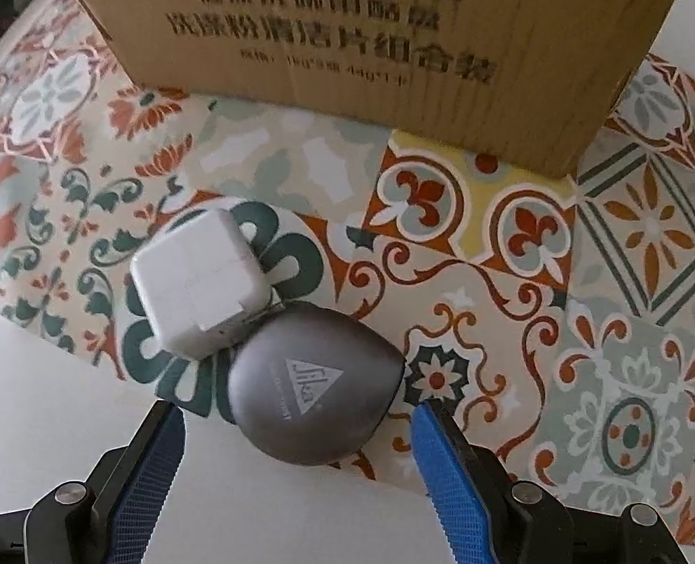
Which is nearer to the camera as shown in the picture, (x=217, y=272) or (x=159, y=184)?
(x=217, y=272)

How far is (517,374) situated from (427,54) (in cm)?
12.3

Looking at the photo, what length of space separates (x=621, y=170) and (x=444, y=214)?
104 mm

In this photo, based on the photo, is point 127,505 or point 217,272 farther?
point 217,272

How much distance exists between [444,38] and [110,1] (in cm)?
14.4

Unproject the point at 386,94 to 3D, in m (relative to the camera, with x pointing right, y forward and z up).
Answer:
(0.017, 0.168, 0.077)

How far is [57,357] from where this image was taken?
0.167 meters

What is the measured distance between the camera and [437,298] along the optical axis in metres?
0.168

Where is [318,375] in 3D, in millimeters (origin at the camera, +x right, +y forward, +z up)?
(-9, 133, -29)

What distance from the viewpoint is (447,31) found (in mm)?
124

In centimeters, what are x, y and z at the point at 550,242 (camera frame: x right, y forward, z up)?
(8.9, 17.3, 1.7)

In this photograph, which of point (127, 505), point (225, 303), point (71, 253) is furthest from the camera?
point (71, 253)

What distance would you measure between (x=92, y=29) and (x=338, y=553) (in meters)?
0.364

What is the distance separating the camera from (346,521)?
143 millimetres

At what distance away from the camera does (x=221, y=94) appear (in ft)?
0.679

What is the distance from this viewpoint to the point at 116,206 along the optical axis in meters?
0.189

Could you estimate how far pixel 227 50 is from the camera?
0.165 meters

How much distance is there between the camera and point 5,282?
0.591 feet

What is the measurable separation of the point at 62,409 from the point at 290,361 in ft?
0.386

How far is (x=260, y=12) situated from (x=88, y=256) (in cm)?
13.7

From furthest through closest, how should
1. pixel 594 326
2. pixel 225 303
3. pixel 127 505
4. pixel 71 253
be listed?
pixel 71 253 > pixel 594 326 > pixel 225 303 > pixel 127 505

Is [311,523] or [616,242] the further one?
[616,242]

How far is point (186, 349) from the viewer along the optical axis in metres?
0.142
